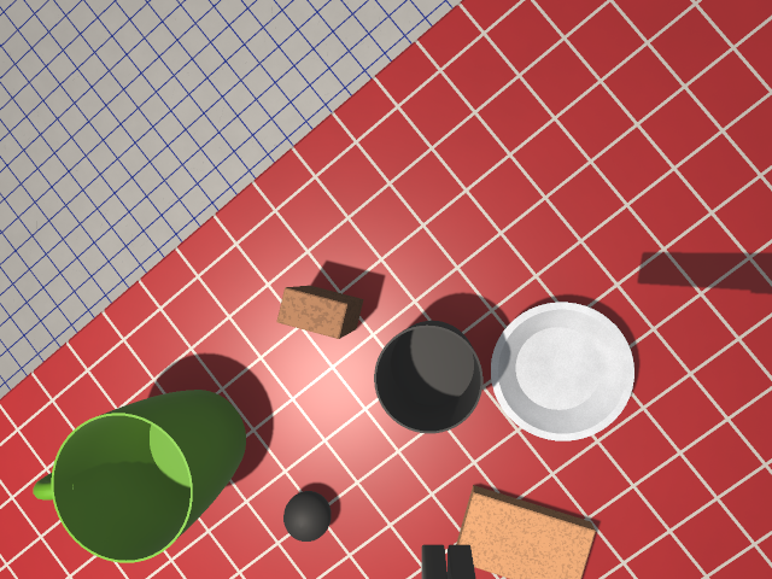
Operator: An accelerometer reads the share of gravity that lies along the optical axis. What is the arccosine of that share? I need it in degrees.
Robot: About 7°
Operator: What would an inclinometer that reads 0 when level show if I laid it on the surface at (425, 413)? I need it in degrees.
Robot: About 88°
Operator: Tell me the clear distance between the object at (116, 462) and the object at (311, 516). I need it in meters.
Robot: About 0.040 m
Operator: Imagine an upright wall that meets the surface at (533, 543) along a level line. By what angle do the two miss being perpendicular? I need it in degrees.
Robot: About 0°
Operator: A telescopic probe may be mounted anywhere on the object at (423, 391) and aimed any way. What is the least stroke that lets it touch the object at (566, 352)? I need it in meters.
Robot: About 0.008 m
